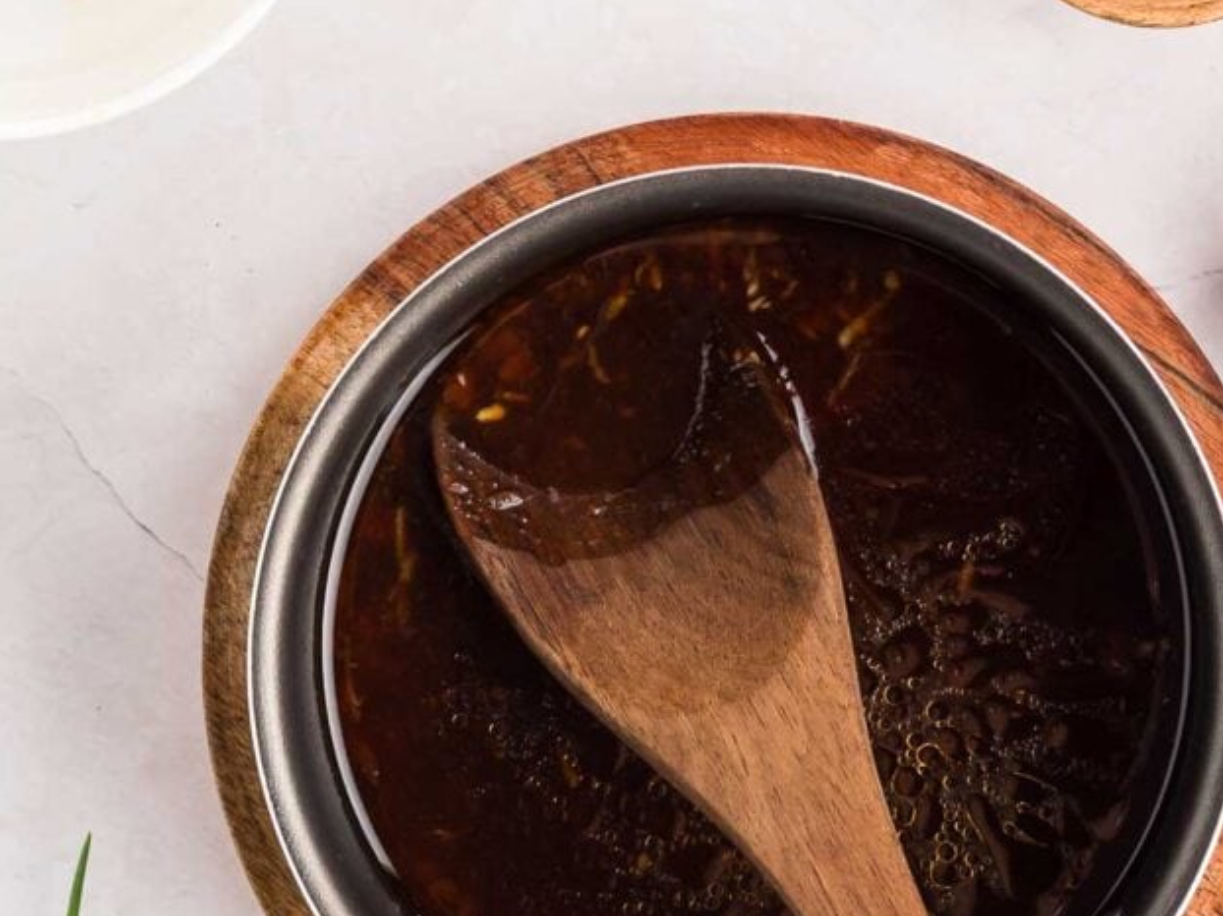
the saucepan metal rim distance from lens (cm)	47.9
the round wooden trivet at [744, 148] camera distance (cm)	49.5
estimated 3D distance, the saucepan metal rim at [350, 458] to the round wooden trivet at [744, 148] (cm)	8.5
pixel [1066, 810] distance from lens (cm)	48.6
